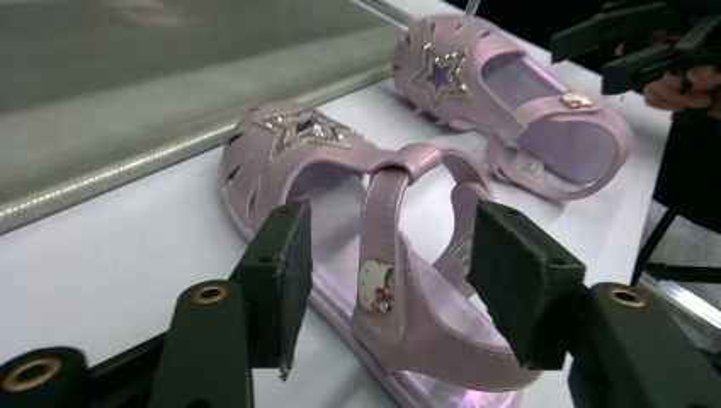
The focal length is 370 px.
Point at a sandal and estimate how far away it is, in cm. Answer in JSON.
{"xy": [429, 344], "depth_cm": 10.6}
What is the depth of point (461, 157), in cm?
13.2
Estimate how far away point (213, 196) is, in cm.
18.5
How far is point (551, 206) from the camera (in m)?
0.245
